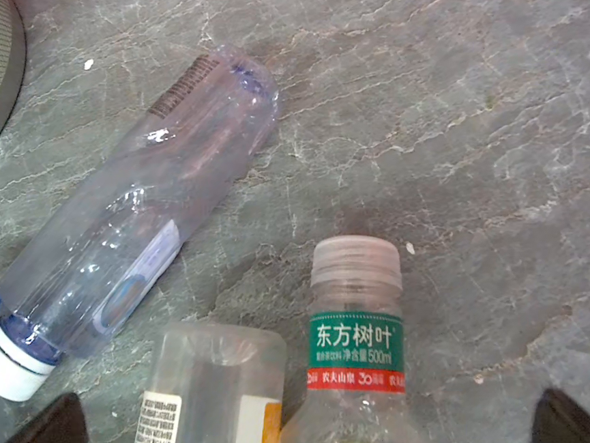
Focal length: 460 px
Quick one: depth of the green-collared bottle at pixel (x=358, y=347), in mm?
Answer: ~190 mm
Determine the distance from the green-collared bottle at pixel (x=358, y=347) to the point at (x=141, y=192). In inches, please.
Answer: ~4.5 in
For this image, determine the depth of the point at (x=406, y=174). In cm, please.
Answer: ~25.9 cm
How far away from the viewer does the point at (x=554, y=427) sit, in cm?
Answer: ~9.1 cm
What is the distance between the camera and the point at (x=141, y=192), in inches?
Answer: ~8.5 in
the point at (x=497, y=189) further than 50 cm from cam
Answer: no
